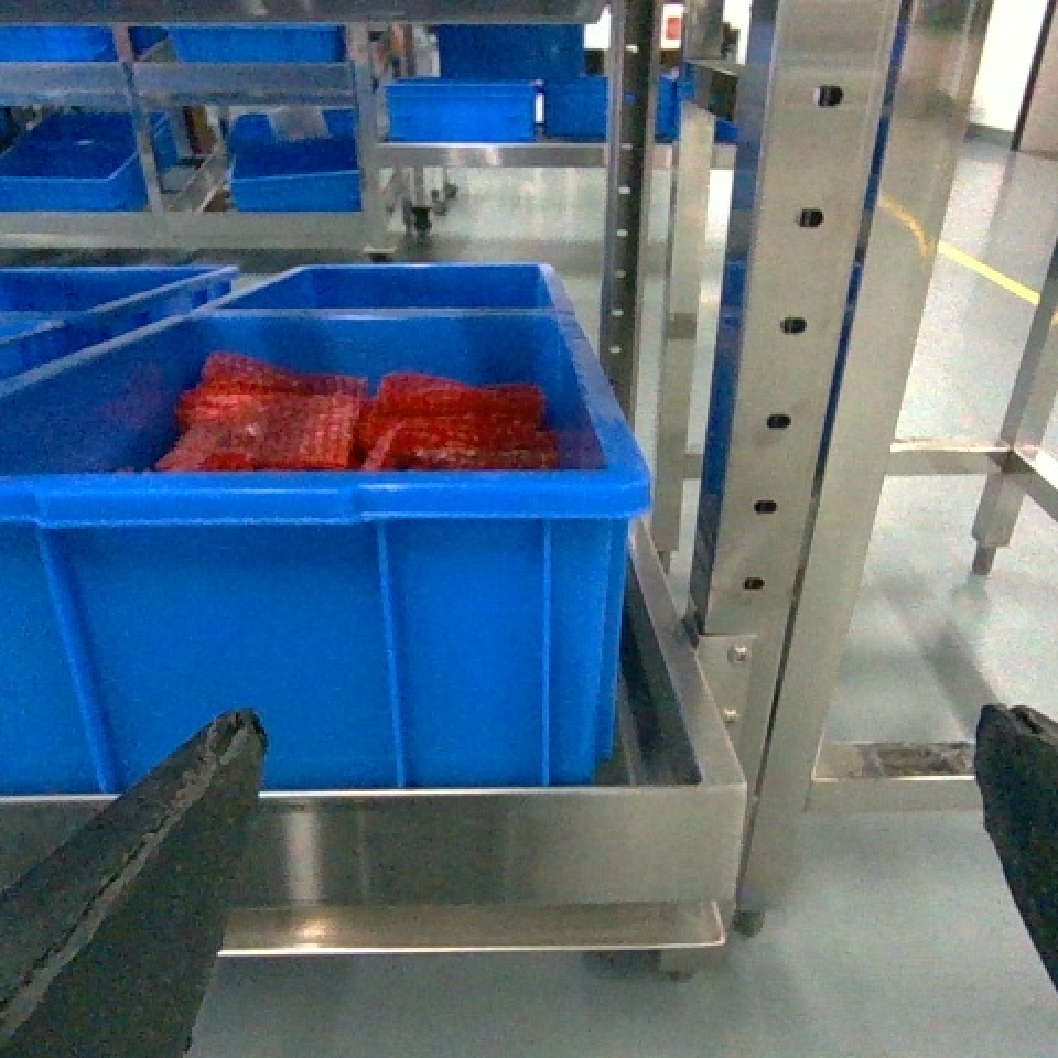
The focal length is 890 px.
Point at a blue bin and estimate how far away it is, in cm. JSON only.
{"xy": [391, 287], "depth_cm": 119.0}
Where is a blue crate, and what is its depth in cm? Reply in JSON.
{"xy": [62, 611], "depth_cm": 35.8}
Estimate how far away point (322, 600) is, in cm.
36.4
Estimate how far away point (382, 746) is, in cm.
40.0
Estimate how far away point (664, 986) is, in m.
0.705
